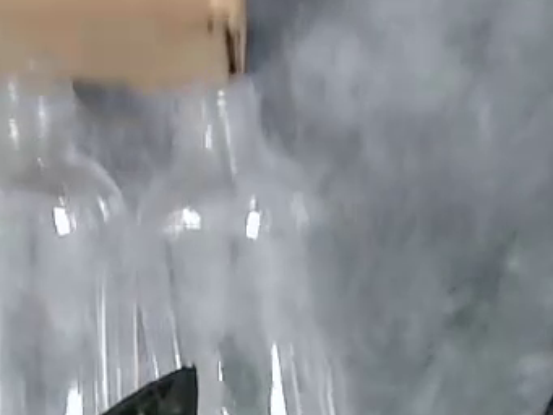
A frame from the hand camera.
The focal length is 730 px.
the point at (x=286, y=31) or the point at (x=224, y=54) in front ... point at (x=224, y=54)
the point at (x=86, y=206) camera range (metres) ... 0.18
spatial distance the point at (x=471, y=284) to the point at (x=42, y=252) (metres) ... 0.10
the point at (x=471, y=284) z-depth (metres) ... 0.18
